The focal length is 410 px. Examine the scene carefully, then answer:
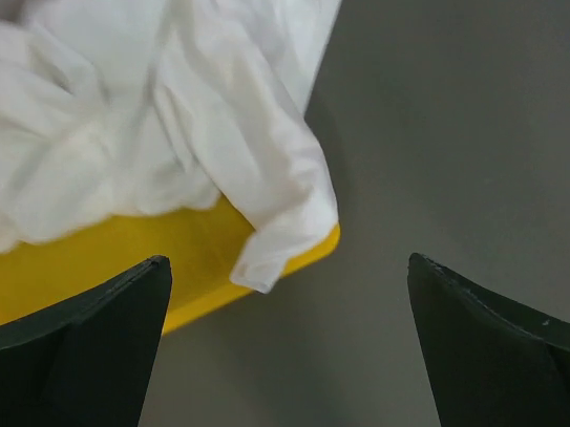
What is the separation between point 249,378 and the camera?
0.364 meters

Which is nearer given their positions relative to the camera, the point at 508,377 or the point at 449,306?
the point at 508,377

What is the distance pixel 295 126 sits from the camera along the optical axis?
0.293m

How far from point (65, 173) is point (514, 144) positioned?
0.380 metres

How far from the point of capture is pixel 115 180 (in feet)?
1.141

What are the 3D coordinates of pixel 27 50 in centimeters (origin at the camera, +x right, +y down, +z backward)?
(-19.3, -12.2, -30.4)

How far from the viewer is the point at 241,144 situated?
0.324 meters

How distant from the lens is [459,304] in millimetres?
103

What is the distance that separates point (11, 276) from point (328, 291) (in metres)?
0.296

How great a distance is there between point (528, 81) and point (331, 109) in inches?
6.58

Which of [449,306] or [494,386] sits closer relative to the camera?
[494,386]

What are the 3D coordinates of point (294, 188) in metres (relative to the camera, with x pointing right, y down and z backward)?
(0.007, -0.018, -0.301)

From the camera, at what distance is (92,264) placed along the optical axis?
374 millimetres

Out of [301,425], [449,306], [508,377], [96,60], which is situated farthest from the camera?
[301,425]

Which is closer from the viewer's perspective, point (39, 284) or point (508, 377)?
point (508, 377)

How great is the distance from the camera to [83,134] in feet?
1.106

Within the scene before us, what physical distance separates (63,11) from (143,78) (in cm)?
7.1

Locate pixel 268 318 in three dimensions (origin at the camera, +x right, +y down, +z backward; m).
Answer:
(-0.015, 0.093, -0.362)

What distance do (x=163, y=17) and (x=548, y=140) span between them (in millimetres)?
330

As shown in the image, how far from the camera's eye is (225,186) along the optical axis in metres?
0.341

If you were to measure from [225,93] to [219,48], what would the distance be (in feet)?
0.107

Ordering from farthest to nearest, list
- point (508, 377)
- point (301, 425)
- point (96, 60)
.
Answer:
1. point (301, 425)
2. point (96, 60)
3. point (508, 377)

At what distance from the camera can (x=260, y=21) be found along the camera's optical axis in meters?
0.330
